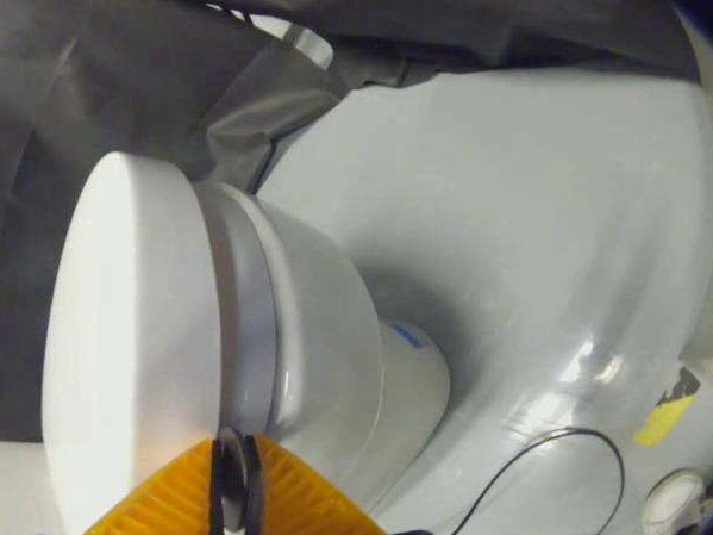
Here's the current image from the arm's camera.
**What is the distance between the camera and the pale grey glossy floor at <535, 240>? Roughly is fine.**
20 in

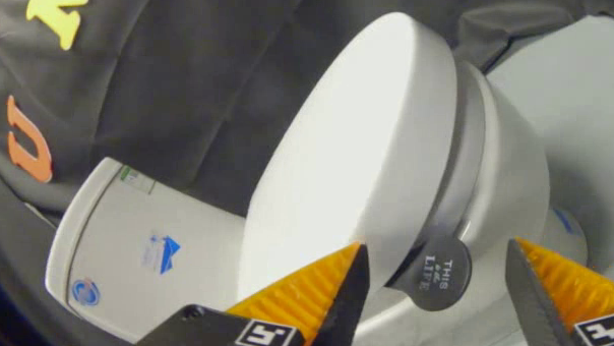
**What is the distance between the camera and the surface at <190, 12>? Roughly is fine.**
31 in

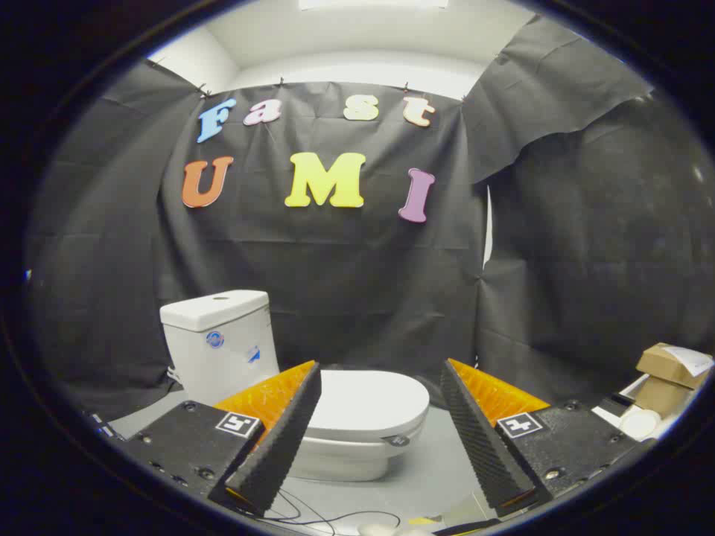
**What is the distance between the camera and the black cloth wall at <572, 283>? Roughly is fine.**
19 in

